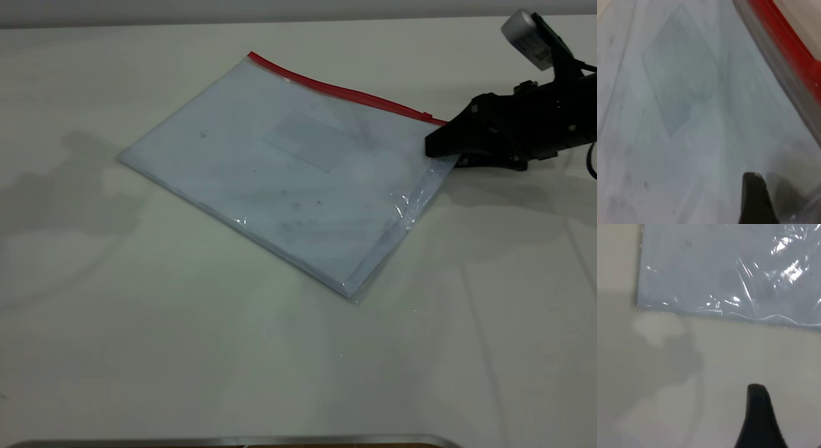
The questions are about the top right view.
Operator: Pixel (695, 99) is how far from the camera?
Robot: 0.201 m
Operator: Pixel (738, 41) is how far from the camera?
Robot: 0.183 m
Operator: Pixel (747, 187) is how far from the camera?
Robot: 0.110 m
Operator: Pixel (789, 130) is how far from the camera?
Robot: 0.149 m
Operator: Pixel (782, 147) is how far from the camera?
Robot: 0.149 m
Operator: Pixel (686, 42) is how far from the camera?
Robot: 0.217 m
